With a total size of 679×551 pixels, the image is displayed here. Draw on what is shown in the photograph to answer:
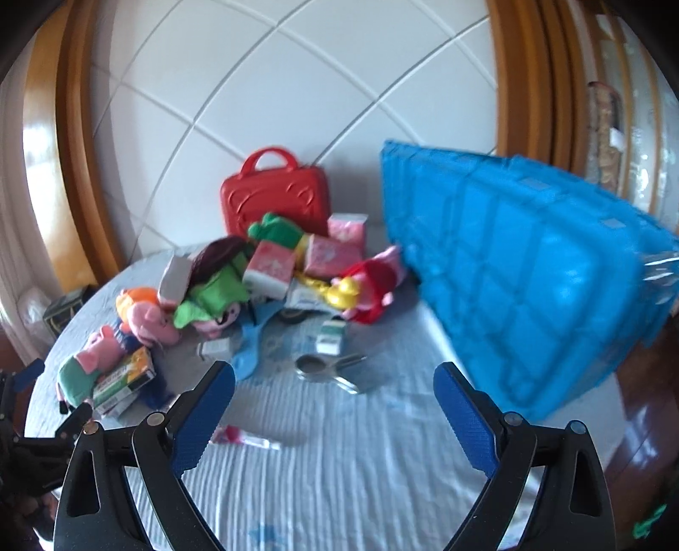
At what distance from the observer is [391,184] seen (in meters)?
0.55

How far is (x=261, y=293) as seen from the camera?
1.671ft

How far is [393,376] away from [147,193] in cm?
96.9

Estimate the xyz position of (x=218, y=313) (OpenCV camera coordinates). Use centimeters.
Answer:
(-20.0, 4.3, 42.1)

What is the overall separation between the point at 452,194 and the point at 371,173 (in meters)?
0.54

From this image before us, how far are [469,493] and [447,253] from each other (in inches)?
12.66

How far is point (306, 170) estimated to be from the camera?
59.8 centimetres

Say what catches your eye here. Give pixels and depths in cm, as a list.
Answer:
- striped cloth (340, 466): 26.8 cm
- pink-tipped pen (242, 437): 30.5 cm
- red toy case (276, 195): 61.9 cm
- metal strainer (323, 367): 39.2 cm
- blue paddle (255, 348): 42.6 cm
- pink pig plush (149, 322): 40.1 cm

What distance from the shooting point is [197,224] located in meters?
0.82

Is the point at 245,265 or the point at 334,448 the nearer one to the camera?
the point at 334,448

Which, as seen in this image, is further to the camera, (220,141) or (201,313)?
(220,141)

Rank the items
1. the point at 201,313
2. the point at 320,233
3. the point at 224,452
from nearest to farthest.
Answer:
the point at 224,452 → the point at 201,313 → the point at 320,233

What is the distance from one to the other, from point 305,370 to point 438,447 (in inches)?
8.96

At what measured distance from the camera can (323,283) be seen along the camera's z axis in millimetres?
505

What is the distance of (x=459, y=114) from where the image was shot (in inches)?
25.64

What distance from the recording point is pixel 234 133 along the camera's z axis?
0.66 meters

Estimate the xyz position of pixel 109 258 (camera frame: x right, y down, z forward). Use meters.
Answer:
(-0.889, -0.120, 0.749)

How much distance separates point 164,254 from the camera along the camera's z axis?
32.35 inches
